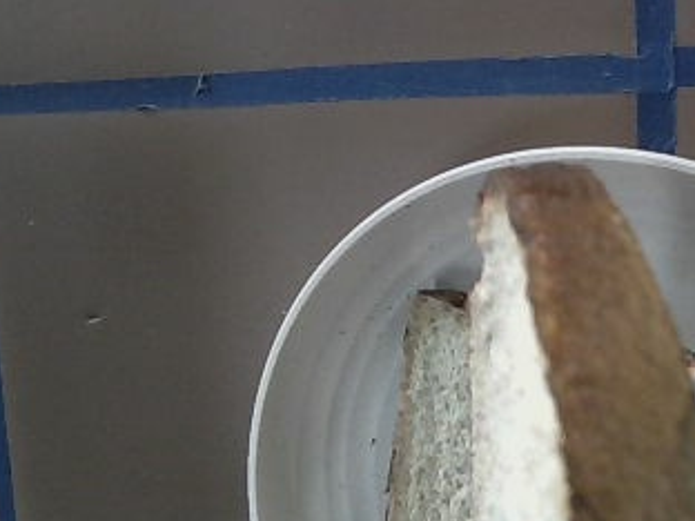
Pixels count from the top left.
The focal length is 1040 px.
Depth check: is the spot at pixel (689, 495) in front of the spot at pixel (228, 150) from the camera's point of view? Write 1 for yes and 0 for no.
1
Depth check: is the spot at pixel (595, 366) in front of the spot at pixel (330, 50) from the camera's point of view? Write 1 for yes and 0 for no.
1
Depth check: is the spot at pixel (190, 274) in front of the spot at pixel (457, 56) from the camera's point of view? Write 1 for yes and 0 for no.
0
depth from camera for the spot at pixel (595, 261)
12.3 cm.
What's the length of the vector from the spot at pixel (457, 56) to the spot at pixel (330, 50)?
3.9 cm.
Can you measure the spot at pixel (689, 495) to the spot at pixel (190, 274)?
23.5 cm.
